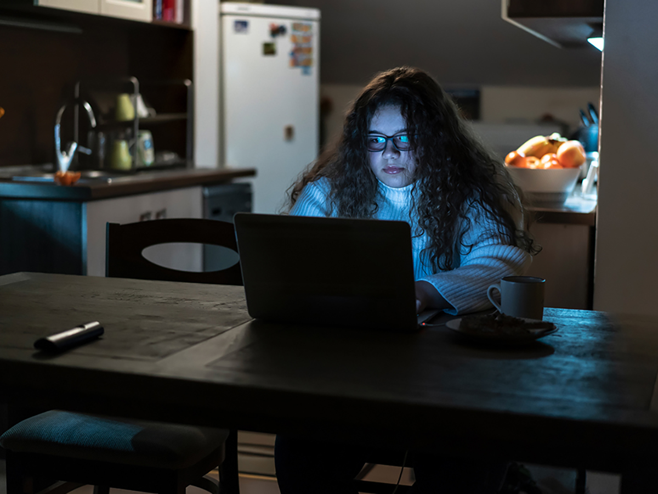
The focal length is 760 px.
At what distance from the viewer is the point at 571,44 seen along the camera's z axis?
327 centimetres

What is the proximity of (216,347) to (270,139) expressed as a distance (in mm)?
3632

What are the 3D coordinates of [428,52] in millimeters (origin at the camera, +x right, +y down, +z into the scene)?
(686, -1336, 5270)

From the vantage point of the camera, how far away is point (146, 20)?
3.55 m

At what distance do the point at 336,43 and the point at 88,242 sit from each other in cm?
305

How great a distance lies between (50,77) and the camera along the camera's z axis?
3424 millimetres

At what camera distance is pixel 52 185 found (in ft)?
9.00

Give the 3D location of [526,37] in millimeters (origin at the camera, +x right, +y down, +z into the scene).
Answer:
(1274, -1356, 4941)

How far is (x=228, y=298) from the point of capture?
1.37 m

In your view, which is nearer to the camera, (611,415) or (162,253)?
(611,415)

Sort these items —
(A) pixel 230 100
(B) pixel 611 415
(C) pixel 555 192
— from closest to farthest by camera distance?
(B) pixel 611 415 < (C) pixel 555 192 < (A) pixel 230 100

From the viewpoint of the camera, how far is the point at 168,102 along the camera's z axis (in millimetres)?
4254

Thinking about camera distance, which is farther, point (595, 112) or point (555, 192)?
point (595, 112)

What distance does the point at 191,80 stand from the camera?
411cm

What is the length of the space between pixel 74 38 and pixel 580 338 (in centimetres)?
312

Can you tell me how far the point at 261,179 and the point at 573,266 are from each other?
2705mm

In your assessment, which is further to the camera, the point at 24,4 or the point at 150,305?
the point at 24,4

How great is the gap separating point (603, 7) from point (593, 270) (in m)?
0.73

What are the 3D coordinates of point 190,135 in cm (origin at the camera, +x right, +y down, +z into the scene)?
(-74, -60, 408)

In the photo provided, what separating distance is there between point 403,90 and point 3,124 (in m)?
2.17

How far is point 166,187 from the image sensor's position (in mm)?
3314

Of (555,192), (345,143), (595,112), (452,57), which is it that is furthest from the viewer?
(452,57)

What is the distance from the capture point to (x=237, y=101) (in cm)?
446
